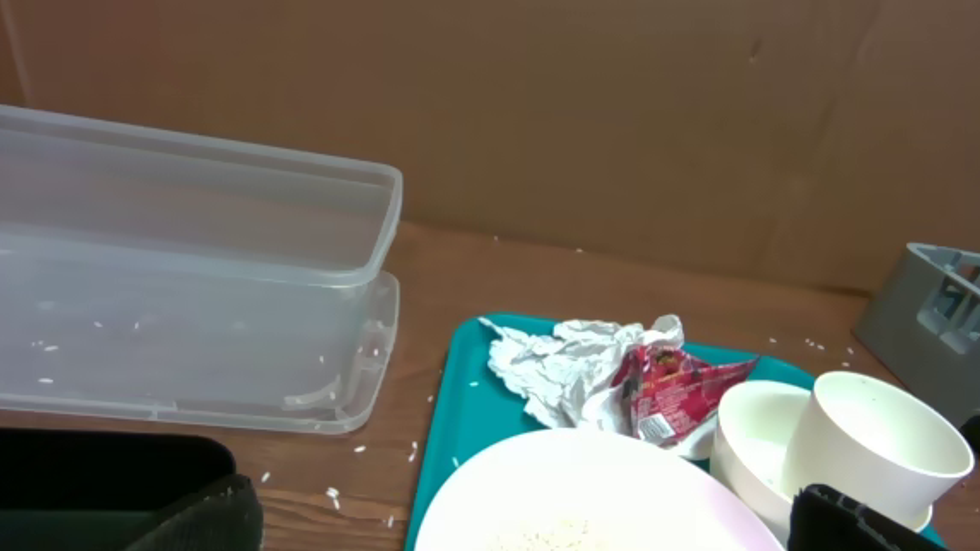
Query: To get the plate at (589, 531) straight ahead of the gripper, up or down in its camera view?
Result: It has to go down to point at the plate at (589, 531).
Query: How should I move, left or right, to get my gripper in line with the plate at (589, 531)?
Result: Right, I think.
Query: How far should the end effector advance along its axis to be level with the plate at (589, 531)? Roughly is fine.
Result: About 5 inches.
